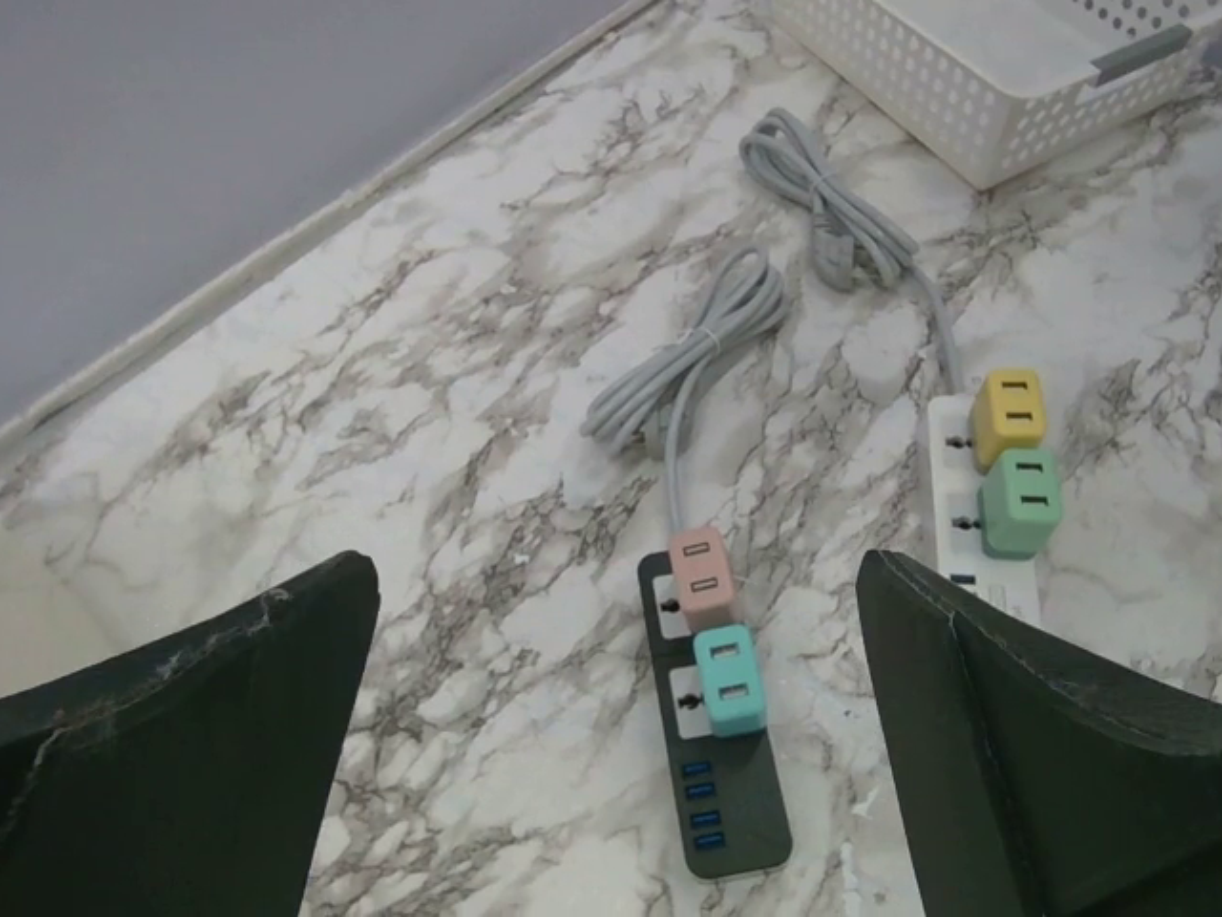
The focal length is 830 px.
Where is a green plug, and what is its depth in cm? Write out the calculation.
Location: (1020, 491)
Endpoints: (1016, 449), (1023, 557)
Size in pixels = √((1023 − 1016)² + (557 − 449)²) = 108 px
True size ≈ 5.4 cm
Depth = focal length × true size ÷ size in pixels = 830 × 5.4 ÷ 108 = 41.5 cm
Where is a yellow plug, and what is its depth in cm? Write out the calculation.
Location: (1009, 409)
Endpoints: (973, 423), (1045, 416)
Size in pixels = √((1045 − 973)² + (423 − 416)²) = 72 px
True size ≈ 3.5 cm
Depth = focal length × true size ÷ size in pixels = 830 × 3.5 ÷ 72 = 40.3 cm
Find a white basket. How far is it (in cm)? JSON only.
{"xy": [1037, 94], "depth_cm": 51.4}
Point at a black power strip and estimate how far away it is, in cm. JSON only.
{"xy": [722, 768], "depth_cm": 38.0}
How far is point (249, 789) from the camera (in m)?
0.10
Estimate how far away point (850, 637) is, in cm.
43.8
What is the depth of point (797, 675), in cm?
43.0
